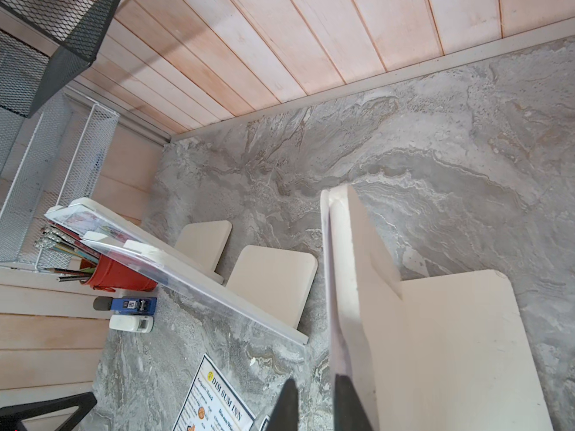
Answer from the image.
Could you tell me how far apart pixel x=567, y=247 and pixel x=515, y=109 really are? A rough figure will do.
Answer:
About 13 cm apart.
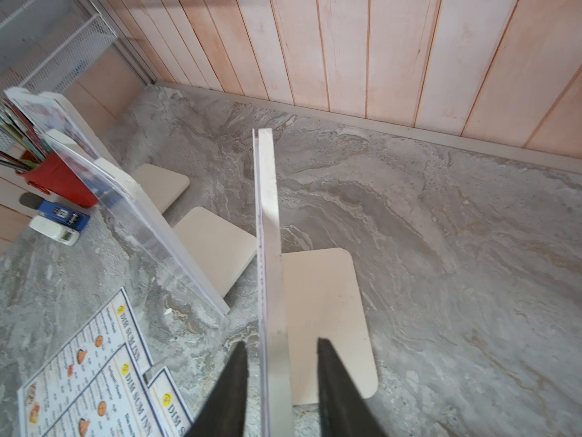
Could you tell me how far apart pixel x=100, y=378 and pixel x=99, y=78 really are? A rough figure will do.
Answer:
About 65 cm apart.
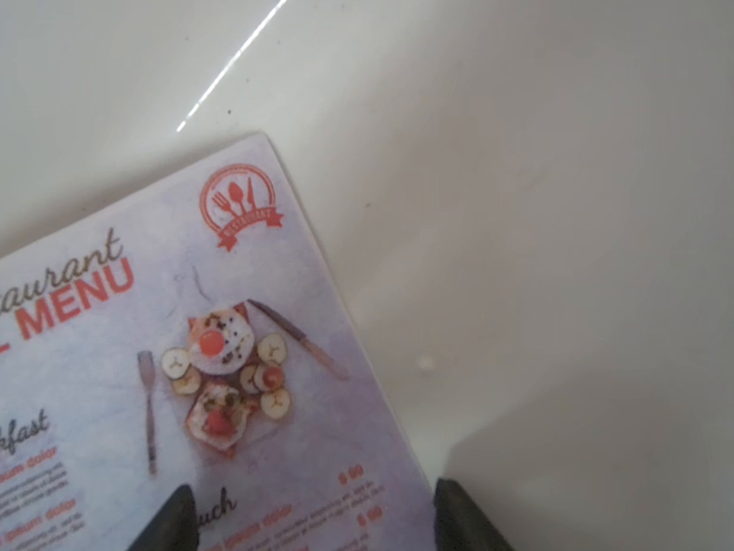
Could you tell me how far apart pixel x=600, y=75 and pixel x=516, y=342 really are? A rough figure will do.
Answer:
About 5 cm apart.
